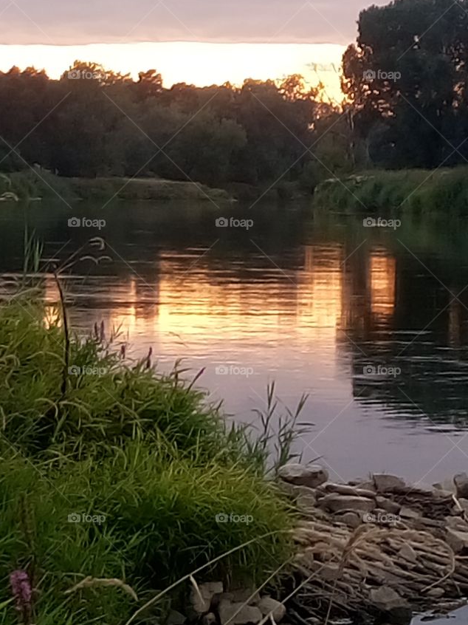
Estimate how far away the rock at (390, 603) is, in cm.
728.9
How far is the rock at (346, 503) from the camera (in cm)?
875.0
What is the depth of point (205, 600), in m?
6.379
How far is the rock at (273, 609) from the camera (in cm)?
659.0
